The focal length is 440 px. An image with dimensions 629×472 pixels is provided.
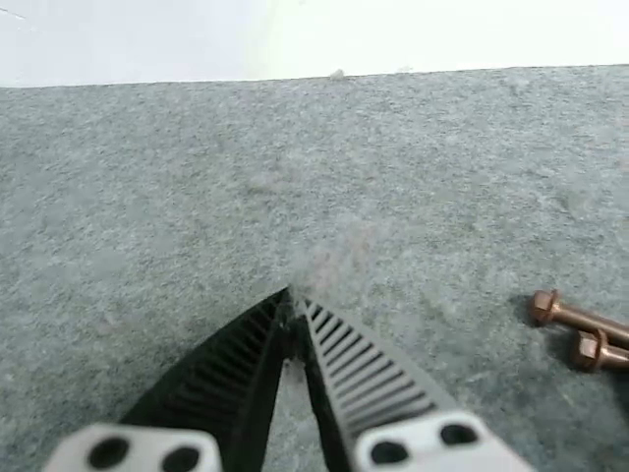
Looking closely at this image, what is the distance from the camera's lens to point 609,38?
385 millimetres

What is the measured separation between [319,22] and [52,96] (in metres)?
0.264

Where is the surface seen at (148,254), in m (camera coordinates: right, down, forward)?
(-0.099, 0.010, 0.269)

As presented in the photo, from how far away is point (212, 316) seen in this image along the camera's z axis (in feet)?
0.767

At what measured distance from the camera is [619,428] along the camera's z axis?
182 mm

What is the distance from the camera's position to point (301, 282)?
0.806ft

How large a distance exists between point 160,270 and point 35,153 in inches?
7.34

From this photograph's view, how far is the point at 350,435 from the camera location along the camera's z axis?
0.266ft

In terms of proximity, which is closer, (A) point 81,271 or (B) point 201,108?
(A) point 81,271

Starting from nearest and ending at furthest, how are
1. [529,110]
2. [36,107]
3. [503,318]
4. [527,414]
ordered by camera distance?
[527,414], [503,318], [529,110], [36,107]

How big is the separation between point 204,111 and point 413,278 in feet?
0.809

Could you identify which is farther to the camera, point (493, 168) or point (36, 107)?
point (36, 107)

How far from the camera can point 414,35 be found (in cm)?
39.2

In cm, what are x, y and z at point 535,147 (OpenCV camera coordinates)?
(16.0, -6.5, 32.1)

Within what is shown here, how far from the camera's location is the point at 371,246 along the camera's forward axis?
26.2 centimetres

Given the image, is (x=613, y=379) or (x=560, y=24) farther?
(x=560, y=24)

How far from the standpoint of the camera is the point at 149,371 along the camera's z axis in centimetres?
21.4

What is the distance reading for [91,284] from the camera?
0.834 feet

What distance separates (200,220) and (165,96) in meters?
0.184

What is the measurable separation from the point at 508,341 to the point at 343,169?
0.523ft

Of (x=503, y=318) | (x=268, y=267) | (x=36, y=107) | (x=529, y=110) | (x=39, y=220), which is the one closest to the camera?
(x=503, y=318)

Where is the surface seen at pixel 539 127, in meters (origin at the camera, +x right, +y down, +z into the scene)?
(0.171, -0.084, 0.339)

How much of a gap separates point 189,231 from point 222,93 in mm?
182
